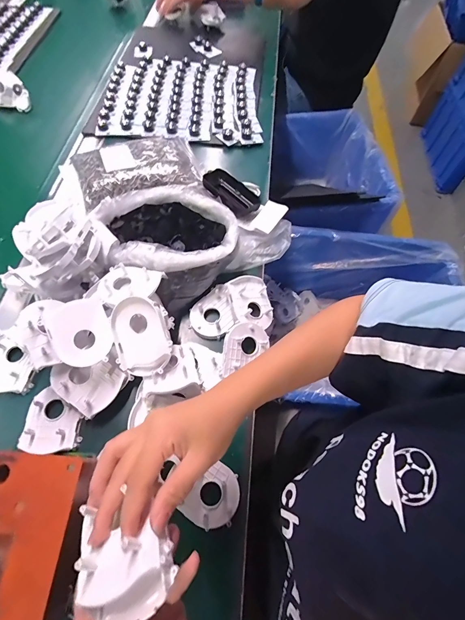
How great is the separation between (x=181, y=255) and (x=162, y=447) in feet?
0.828

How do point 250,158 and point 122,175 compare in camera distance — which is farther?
point 250,158

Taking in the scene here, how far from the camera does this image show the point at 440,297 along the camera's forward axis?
0.838 ft

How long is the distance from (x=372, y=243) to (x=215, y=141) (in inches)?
16.42

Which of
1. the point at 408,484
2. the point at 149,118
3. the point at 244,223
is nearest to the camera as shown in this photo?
the point at 408,484

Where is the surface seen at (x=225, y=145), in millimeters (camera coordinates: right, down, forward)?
(-15, -337, 626)

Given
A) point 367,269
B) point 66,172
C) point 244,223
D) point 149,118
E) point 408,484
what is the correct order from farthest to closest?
point 367,269 → point 149,118 → point 66,172 → point 244,223 → point 408,484

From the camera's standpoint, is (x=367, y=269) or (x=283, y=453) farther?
(x=367, y=269)

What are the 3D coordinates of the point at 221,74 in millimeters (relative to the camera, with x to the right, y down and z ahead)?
(-26, -544, 707)

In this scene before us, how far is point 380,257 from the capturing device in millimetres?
734

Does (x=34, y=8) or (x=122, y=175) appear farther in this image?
(x=34, y=8)

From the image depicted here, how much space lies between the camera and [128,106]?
2.125ft

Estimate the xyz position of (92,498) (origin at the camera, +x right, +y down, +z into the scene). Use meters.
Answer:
(-0.109, 0.147, 0.239)

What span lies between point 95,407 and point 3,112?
0.722 meters

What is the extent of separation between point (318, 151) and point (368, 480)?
107.4cm

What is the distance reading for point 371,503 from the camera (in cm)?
22.0

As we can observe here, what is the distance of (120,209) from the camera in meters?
0.466

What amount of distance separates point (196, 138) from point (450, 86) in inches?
56.81

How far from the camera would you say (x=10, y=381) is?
15.61 inches

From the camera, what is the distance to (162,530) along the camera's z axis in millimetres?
216

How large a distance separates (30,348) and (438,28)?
2418 millimetres

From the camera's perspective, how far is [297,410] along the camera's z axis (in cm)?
56.4

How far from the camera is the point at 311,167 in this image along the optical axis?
1.122 meters
